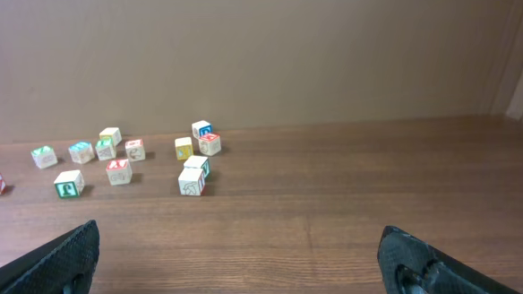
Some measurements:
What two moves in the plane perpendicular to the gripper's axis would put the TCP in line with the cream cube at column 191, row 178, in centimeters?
Left: 7.1 centimeters, then down: 16.4 centimeters
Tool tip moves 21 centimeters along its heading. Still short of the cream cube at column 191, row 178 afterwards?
Yes
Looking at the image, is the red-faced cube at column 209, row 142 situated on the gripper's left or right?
Left
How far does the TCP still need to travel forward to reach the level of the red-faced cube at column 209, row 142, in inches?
Approximately 15.8 inches
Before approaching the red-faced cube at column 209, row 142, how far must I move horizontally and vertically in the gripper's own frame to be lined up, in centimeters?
Left: 5.7 centimeters, then down: 16.4 centimeters
